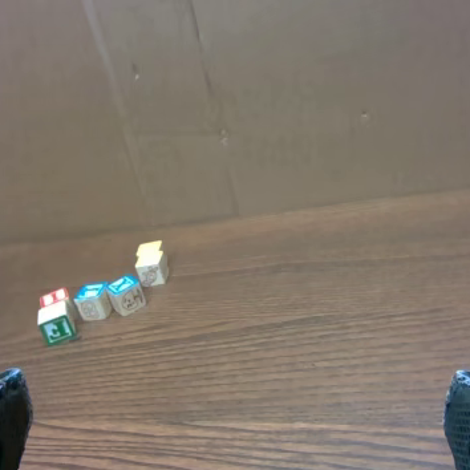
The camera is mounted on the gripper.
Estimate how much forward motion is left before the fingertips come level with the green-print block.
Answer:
298 millimeters.
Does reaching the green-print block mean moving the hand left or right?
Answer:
Left.
